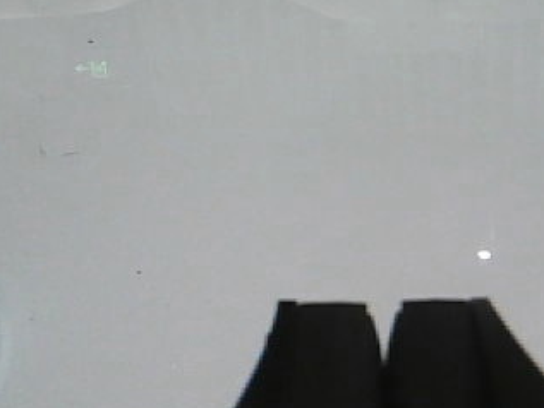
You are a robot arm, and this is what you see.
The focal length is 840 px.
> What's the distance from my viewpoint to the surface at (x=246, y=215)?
From the lens, the surface at (x=246, y=215) is about 0.491 m away.
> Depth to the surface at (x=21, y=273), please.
The surface at (x=21, y=273) appears at a camera distance of 0.468 m.
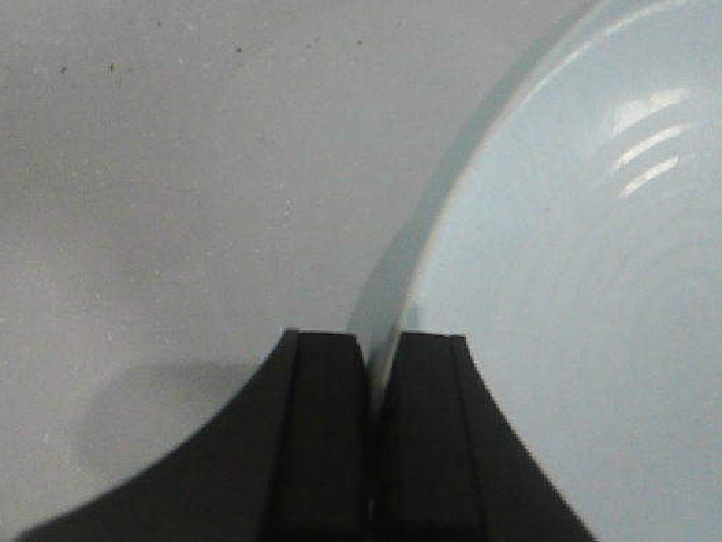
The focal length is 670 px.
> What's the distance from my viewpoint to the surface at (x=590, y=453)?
From the lens, the surface at (x=590, y=453) is about 0.170 m away.
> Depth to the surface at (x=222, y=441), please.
The surface at (x=222, y=441) appears at a camera distance of 0.085 m.
